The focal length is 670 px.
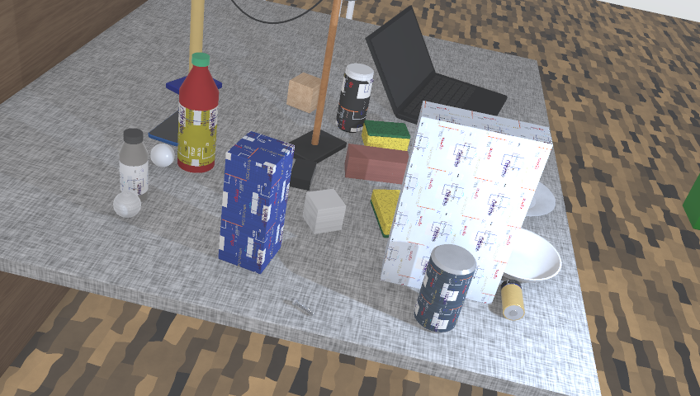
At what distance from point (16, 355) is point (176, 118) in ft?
2.45

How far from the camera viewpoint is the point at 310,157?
131.9cm

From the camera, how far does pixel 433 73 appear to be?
1776mm

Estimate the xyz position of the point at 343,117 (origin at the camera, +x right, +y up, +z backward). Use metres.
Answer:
(-0.013, 0.172, -1.438)

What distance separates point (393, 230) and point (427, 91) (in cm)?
73.8

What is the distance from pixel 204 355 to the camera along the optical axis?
171.8 centimetres

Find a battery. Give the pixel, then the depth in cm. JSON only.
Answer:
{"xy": [512, 299], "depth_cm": 103.7}

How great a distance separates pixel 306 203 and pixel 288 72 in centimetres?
60.6

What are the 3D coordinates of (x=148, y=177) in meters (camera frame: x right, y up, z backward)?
(-0.358, 0.036, -1.198)

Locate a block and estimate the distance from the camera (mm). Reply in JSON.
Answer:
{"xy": [376, 163], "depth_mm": 1291}

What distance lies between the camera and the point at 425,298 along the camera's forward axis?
0.97 meters

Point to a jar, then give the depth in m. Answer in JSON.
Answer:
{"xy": [354, 97], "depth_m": 1.406}

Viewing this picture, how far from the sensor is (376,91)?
165.8 centimetres

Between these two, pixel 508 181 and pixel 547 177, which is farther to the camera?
pixel 547 177

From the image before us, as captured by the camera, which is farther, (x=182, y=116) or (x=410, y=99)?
(x=410, y=99)

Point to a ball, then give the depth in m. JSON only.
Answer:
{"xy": [127, 204], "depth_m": 1.070}

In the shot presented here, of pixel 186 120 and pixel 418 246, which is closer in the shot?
pixel 418 246

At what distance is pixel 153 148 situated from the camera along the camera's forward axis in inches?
47.68

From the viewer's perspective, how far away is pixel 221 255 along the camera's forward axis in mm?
1043

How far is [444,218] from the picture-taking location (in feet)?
3.25

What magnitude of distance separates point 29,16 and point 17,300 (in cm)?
65.4
